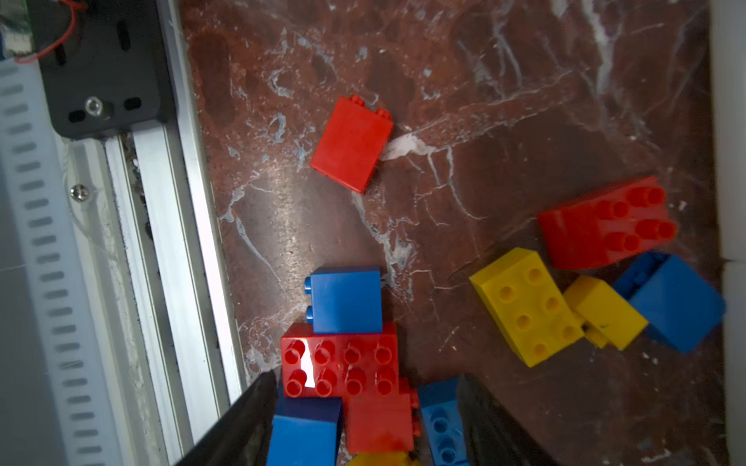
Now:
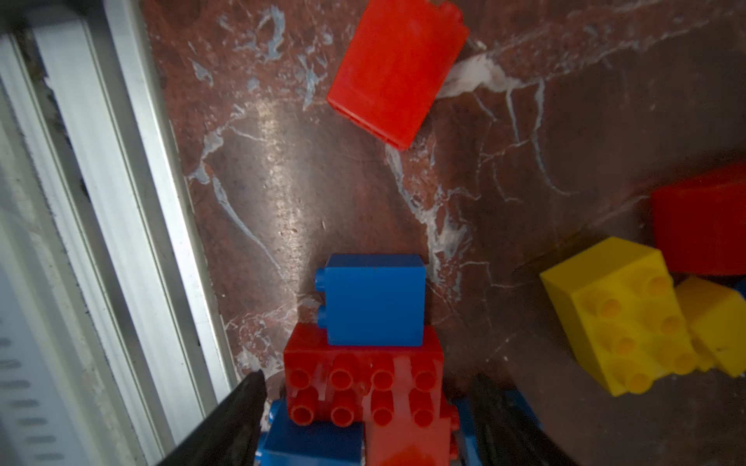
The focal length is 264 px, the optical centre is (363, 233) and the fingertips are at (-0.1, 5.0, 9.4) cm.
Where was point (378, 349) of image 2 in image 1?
[350, 335]
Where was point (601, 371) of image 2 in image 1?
[515, 346]
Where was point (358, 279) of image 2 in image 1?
[332, 281]
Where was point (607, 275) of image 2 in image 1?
[504, 270]
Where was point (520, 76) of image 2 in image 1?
[435, 145]
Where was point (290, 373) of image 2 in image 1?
[285, 354]
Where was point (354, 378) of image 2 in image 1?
[332, 357]
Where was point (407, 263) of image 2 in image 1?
[368, 269]
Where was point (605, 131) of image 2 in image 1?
[497, 176]
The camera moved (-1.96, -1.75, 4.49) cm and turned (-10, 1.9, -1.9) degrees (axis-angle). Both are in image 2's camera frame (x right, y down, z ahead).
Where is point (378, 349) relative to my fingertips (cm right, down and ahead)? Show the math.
Same point in image 1: (350, 335)
Lens distortion: small
With the camera's turn undone = (350, 335) rotated by (10, -1.9, 1.9) degrees = (340, 284)
Shift in y = 284 - 349 = -65 px
Pixels from centre = 284 - 233 = 51 px
Depth = (focal length × move down - pixels from centre × move ahead) / shift = (264 × (-1.75) - 51 × 4.49) / (-65) = (-462 - 228.99) / (-65) = -690.99 / (-65) = 10.6 cm
Right of the camera ≈ 0.6 cm
Down from the camera ≈ 4.4 cm
From the fingertips = (right, down, depth) - fingertips = (0.6, 4.4, 10.6) - (-0.1, 5.0, 9.4) = (0.7, -0.6, 1.2) cm
Between the fingers? maybe
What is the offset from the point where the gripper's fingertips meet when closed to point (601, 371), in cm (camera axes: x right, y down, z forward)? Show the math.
Same point in image 1: (515, 346)
Lens distortion: small
With the camera's turn undone = (515, 346) rotated by (10, -1.9, 1.9) degrees = (493, 298)
Shift in x = 493 - 601 = -108 px
Pixels from centre = 493 - 363 = 130 px
Depth = (focal length × move right - pixels from centre × move ahead) / shift = (264 × (-1.96) - 130 × 4.49) / (-108) = (-517.44 - 583.7) / (-108) = -1101.14 / (-108) = 10.2 cm
Right of the camera ≈ 9.3 cm
Down from the camera ≈ 5.0 cm
From the fingertips = (right, down, depth) - fingertips = (9.3, 5.0, 10.2) - (-0.1, 5.0, 9.4) = (9.4, 0.0, 0.8) cm
Between the fingers? no
